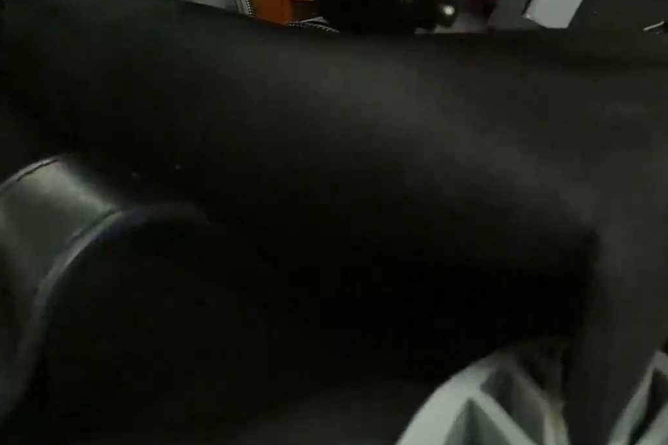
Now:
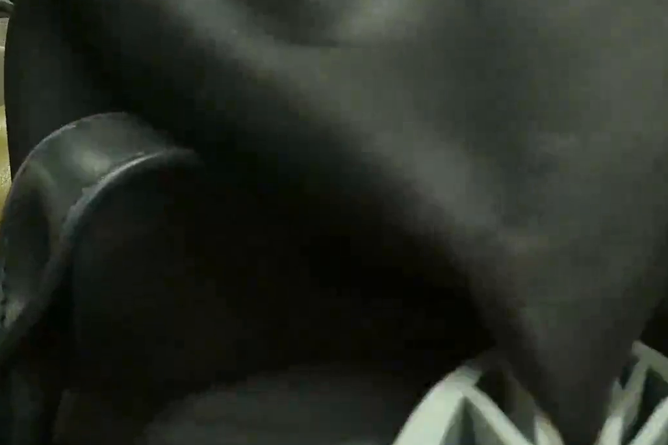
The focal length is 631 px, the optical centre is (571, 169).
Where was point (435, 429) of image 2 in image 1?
on the gripper
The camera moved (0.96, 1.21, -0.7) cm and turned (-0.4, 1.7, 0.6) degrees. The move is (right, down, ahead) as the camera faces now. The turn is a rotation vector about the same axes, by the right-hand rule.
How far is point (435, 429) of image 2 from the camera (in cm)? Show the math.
Match in image 1: it moves with the camera, so can't triangulate
Depth by eye ~ 8.4 cm
